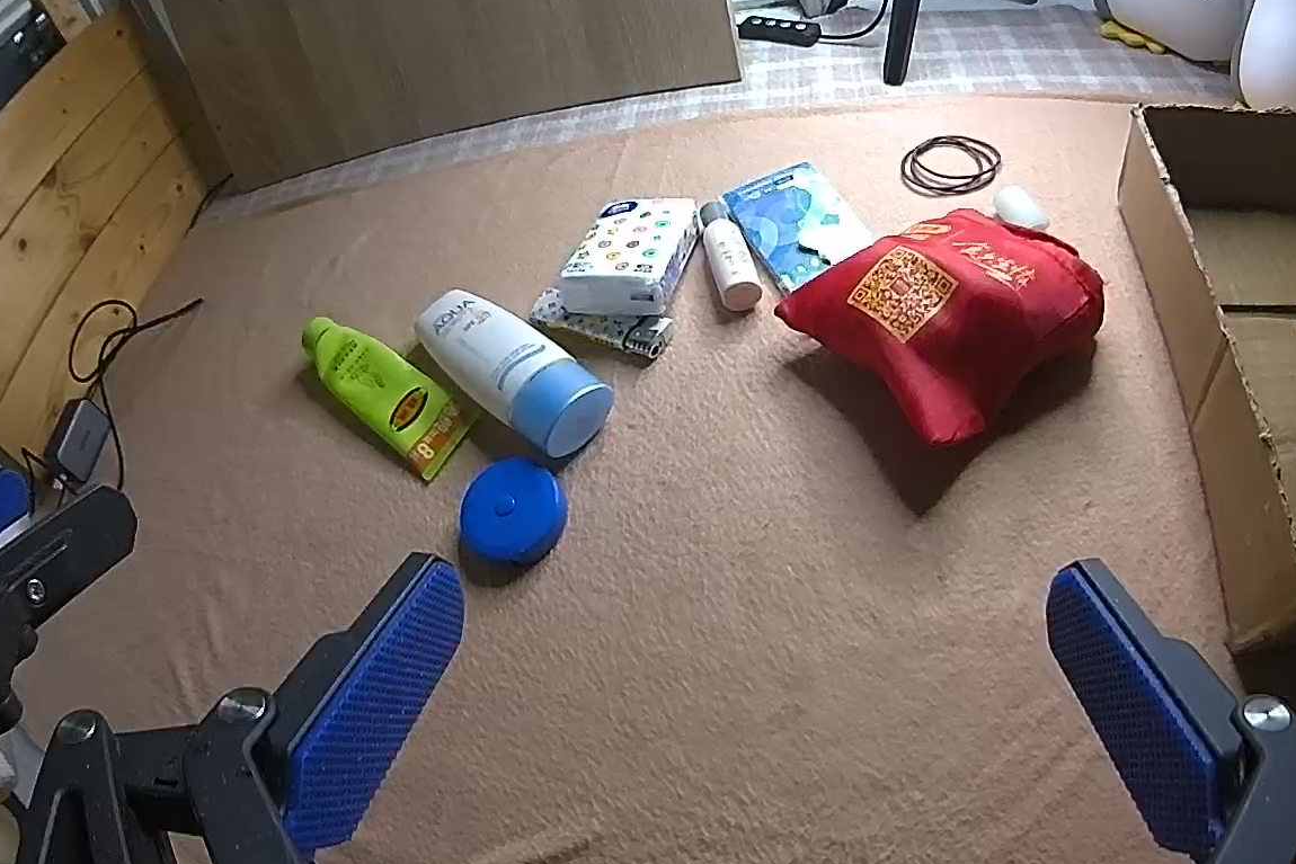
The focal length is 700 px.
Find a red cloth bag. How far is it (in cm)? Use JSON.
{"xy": [946, 318], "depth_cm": 26.9}
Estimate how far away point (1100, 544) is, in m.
0.24
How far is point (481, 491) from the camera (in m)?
0.29
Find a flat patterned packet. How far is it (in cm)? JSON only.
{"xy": [602, 327], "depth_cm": 34.5}
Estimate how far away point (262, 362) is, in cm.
40.6
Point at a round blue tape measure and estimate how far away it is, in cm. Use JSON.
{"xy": [513, 514], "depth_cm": 28.4}
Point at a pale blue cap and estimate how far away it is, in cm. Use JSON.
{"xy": [562, 407], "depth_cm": 29.5}
